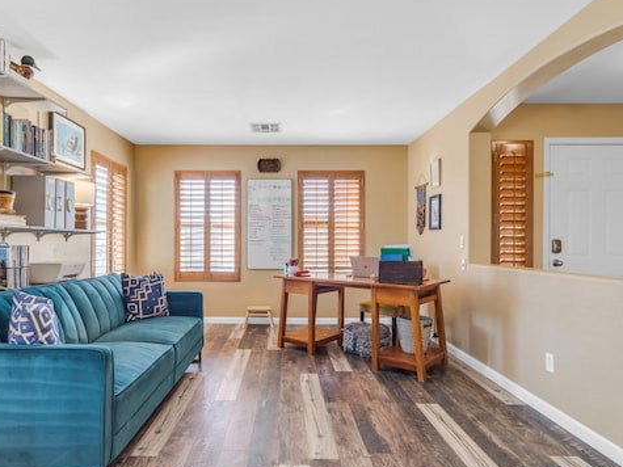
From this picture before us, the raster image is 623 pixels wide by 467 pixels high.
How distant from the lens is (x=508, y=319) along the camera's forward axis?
3.25m

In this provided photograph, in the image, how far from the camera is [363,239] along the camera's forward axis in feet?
18.2

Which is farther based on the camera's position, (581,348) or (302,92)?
(302,92)

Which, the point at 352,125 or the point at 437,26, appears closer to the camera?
the point at 437,26

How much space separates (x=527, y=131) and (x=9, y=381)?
445 centimetres

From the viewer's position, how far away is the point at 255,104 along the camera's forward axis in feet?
12.6

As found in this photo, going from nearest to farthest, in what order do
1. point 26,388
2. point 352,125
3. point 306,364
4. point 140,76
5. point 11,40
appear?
1. point 26,388
2. point 11,40
3. point 140,76
4. point 306,364
5. point 352,125

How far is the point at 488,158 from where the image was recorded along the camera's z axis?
375 centimetres

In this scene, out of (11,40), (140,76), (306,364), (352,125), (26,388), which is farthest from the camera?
(352,125)

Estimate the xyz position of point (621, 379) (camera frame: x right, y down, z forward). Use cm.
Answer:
(161, 77, 225)

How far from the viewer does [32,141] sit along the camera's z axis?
8.71 feet

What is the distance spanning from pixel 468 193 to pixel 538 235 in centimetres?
87

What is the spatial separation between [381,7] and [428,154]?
2.74 meters

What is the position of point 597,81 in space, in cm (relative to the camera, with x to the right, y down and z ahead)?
(233, -124, 355)

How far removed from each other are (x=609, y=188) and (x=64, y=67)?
15.8 feet

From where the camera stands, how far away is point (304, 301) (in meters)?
5.50

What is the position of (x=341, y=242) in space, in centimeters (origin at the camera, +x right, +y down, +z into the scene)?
(39, 12, 551)

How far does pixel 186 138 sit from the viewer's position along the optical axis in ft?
16.5

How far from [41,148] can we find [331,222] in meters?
3.57

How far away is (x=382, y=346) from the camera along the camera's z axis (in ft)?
13.2

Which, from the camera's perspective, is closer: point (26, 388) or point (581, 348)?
point (26, 388)

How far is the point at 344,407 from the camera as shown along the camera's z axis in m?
2.79

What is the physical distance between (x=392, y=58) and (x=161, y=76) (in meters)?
1.78
